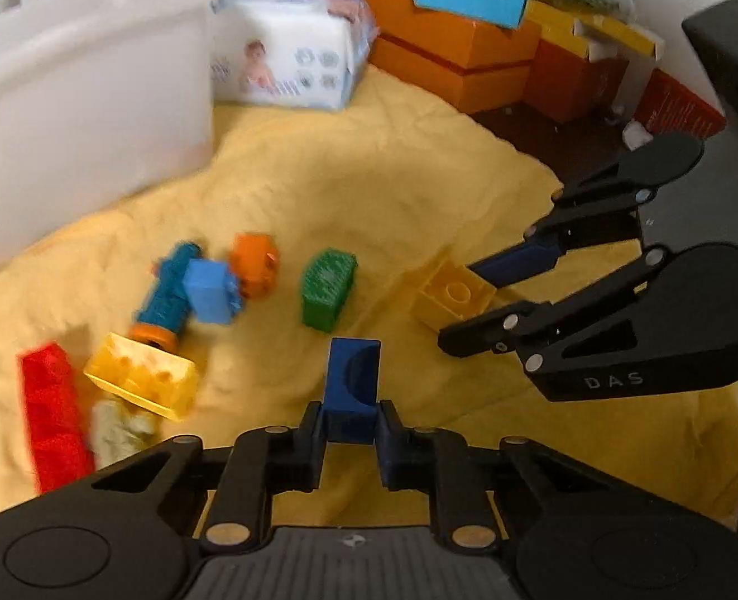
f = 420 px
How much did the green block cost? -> I can't tell the green block's price from a photo.
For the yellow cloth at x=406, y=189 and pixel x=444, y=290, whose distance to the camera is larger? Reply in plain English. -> Looks like the yellow cloth at x=406, y=189.
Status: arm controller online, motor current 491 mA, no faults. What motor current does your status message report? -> 491 mA
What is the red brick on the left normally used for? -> Building things in play
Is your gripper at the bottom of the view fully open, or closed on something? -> Closed on a block
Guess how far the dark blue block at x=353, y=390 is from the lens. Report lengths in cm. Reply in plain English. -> I'd estimate 14 cm.
